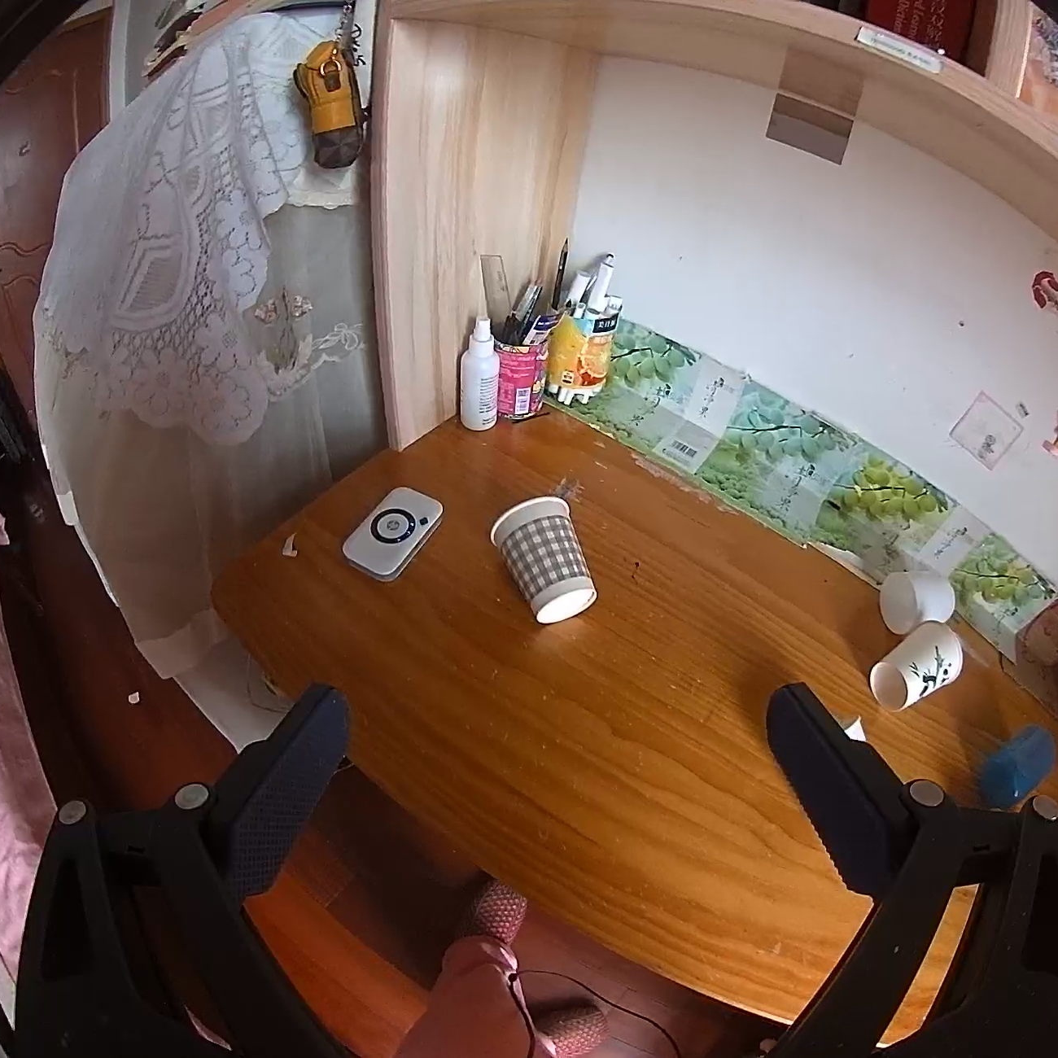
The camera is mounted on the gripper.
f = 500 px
Query: More than 28 mm wide: is that true of the printed cup at (535, 538)?
Result: yep
Query: Longest side of the printed cup at (535, 538) — how long (mm)?
Result: Estimated 99 mm.
